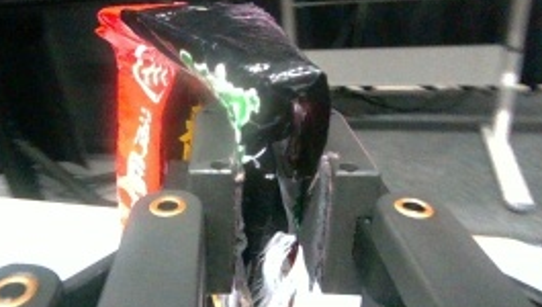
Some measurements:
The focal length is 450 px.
distance the crumpled packet @ (279, 97) to pixel (21, 211)	63.2 cm
which nearer pixel (60, 236) or pixel (78, 303)	pixel (78, 303)
pixel (21, 211) range from camera	59.7 cm
Distance (pixel (60, 236), pixel (78, 303))	54.9 cm
camera-nearest of the crumpled packet @ (279, 97) and pixel (25, 203)	the crumpled packet @ (279, 97)
